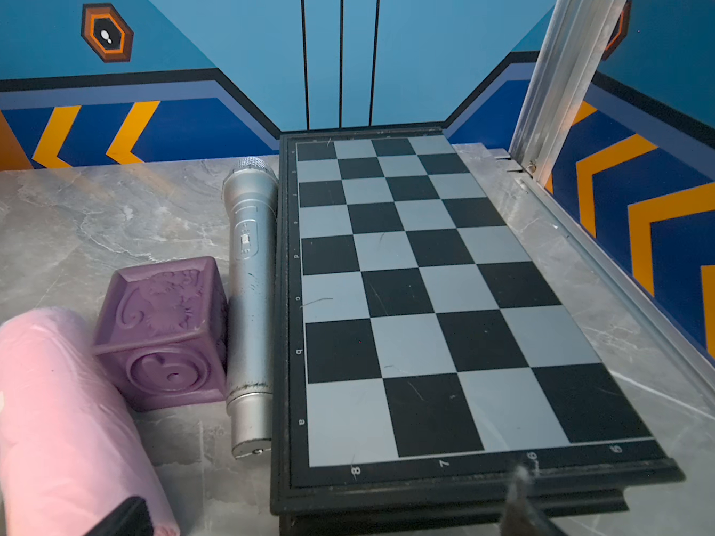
Query: To bring the pink roll toward the grey microphone, should the gripper drag it rightward in the image?
a: yes
b: no
Result: a
Query: If this picture were rotated 180 degrees, would the pink roll end up to the right or left of the grey microphone?
a: right
b: left
Result: a
Query: In a camera frame with z pointing forward, is the z-offset from the grey microphone to the pink roll positive or negative?
a: positive
b: negative
Result: b
Query: As the camera sees it, are both 'the gripper isn't right of the purple cube near (160, 330)' and 'the purple cube near (160, 330) isn't left of the gripper' true?
a: no
b: yes
Result: a
Query: Sliding the purple cube near (160, 330) straight sideways out of the frame, which way is the shorter trip, left or right?
a: left
b: right
Result: a
